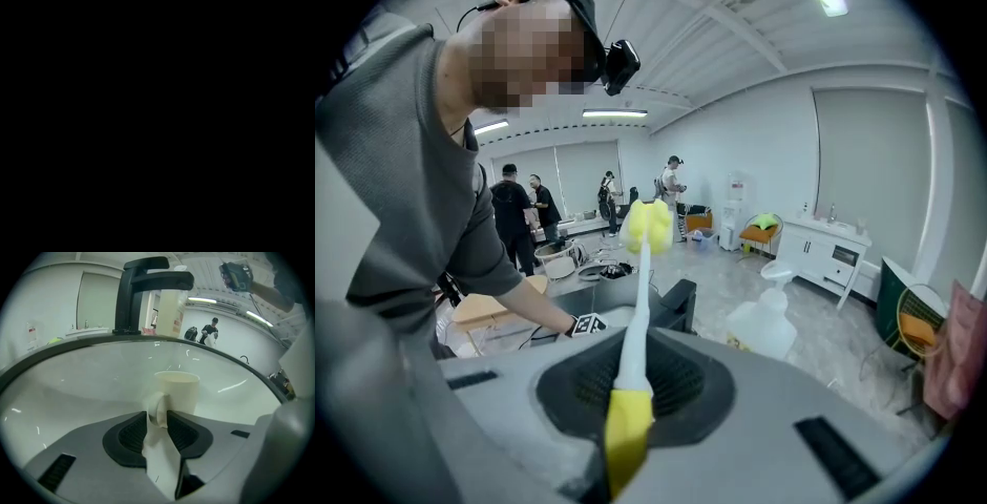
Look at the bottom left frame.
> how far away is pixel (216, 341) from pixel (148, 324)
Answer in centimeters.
approx. 352.6cm
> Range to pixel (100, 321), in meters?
approx. 1.566m
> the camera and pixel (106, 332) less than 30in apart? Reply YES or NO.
NO
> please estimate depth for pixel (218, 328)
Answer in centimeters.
approx. 278.9cm
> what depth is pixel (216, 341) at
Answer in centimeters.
approx. 310.6cm
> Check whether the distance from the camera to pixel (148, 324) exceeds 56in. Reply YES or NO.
YES
